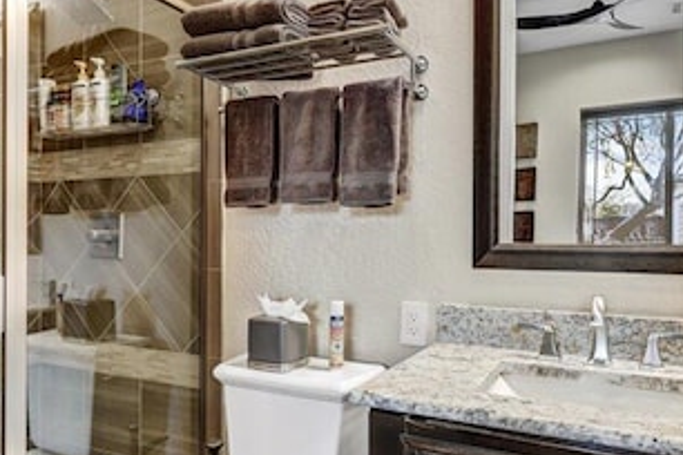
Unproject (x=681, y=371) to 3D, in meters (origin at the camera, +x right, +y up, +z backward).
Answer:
(0.73, -0.31, -1.28)

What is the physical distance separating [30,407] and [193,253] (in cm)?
66

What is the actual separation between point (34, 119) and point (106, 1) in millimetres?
507

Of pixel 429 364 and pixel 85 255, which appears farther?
pixel 85 255

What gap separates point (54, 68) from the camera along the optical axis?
1.60 m

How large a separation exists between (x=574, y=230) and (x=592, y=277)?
0.39ft

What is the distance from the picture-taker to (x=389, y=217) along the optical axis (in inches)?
64.1

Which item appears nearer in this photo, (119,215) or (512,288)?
(512,288)

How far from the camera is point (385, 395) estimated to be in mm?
1093

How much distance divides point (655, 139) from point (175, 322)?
1492 millimetres

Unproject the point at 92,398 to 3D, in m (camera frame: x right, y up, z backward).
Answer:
(-0.81, -0.55, -1.79)

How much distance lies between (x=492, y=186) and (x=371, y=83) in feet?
1.38

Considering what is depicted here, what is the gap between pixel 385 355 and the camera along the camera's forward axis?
162 centimetres

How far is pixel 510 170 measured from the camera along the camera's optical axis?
1.48 meters

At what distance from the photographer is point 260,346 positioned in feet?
4.99

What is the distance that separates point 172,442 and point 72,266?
2.28 ft

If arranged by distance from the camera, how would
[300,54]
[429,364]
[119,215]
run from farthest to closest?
[119,215]
[300,54]
[429,364]

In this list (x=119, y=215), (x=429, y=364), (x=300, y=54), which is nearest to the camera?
(x=429, y=364)

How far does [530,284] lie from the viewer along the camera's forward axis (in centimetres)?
147

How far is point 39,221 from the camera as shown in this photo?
5.02 feet

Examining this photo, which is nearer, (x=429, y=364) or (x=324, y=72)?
(x=429, y=364)

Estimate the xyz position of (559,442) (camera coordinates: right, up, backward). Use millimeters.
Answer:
(356, -357, -969)

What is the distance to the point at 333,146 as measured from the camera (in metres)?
1.61
